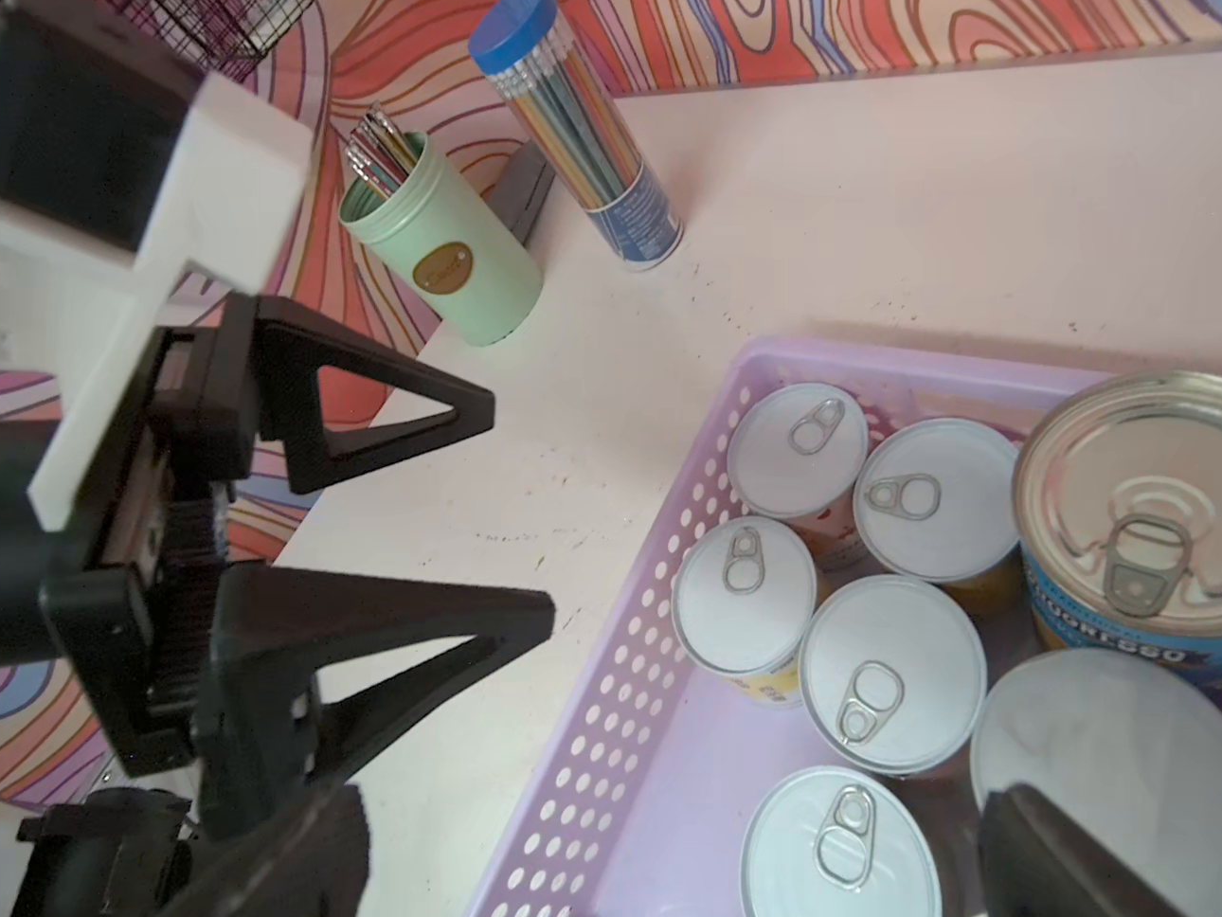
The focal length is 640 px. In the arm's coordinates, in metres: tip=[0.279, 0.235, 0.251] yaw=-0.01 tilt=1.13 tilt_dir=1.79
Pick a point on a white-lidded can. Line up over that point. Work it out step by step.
White-lidded can: at (836, 867)
Spot straight below the gripper: (905, 893)
Error right in the picture ≈ -0.024 m
Error up in the picture ≈ 0.008 m
Picture right, in the arm's axes = (cos(yaw), sin(yaw)) = (cos(-0.01), sin(-0.01)) = (1.000, -0.010)
Picture up, in the arm's axes = (-sin(yaw), cos(yaw)) = (0.010, 1.000)
Move = error right * picture right + error up * picture up = -0.024 * (1.000, -0.010) + 0.008 * (0.010, 1.000) = (-0.024, 0.008) m
New position = tip + move = (0.279, 0.235) + (-0.024, 0.008) = (0.255, 0.243) m
Distance to move = sqrt((-0.024)^2 + 0.008^2) = 0.025 m
Already lined up (within 0.02 m)? 0.025 >= 0.02, so no
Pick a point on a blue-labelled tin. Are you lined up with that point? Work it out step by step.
Blue-labelled tin: at (1183, 495)
Spot straight below the gripper: (905, 893)
Error right in the picture ≈ 0.115 m
Error up in the picture ≈ 0.096 m
Picture right, in the arm's axes = (cos(yaw), sin(yaw)) = (cos(-0.01), sin(-0.01)) = (1.000, -0.010)
Picture up, in the arm's axes = (-sin(yaw), cos(yaw)) = (0.010, 1.000)
Move = error right * picture right + error up * picture up = 0.115 * (1.000, -0.010) + 0.096 * (0.010, 1.000) = (0.116, 0.095) m
New position = tip + move = (0.279, 0.235) + (0.116, 0.095) = (0.395, 0.330) m
Distance to move = sqrt(0.116^2 + 0.095^2) = 0.150 m
Lined up (within 0.02 m)? 0.150 >= 0.02, so no
